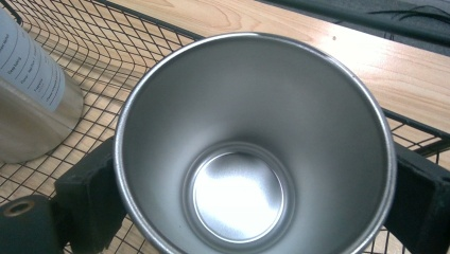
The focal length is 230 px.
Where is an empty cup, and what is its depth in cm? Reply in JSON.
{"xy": [249, 131], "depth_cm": 11.0}
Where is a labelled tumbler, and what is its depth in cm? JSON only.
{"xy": [32, 106], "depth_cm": 15.2}
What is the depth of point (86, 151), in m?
0.181
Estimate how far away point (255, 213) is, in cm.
10.4
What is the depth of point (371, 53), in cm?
21.9
